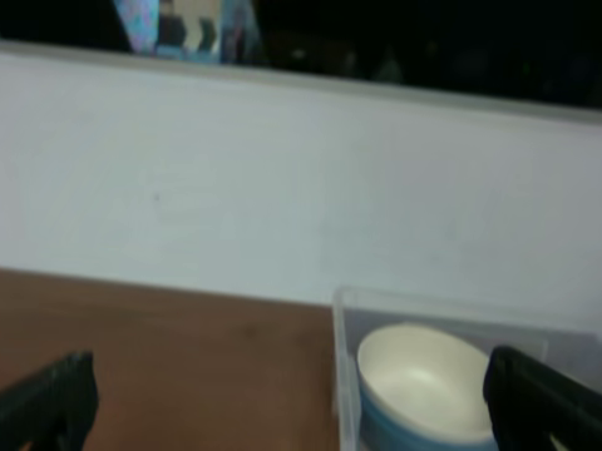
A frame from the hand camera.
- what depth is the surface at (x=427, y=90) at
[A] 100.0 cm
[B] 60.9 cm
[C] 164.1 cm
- B
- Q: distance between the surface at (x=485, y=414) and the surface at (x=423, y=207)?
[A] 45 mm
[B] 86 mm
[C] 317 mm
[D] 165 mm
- C
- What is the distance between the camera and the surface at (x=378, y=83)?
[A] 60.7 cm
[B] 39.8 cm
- A
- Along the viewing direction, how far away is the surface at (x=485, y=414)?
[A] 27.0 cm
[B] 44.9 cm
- B
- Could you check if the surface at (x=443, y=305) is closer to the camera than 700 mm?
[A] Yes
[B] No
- A
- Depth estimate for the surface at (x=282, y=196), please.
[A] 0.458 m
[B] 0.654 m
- B
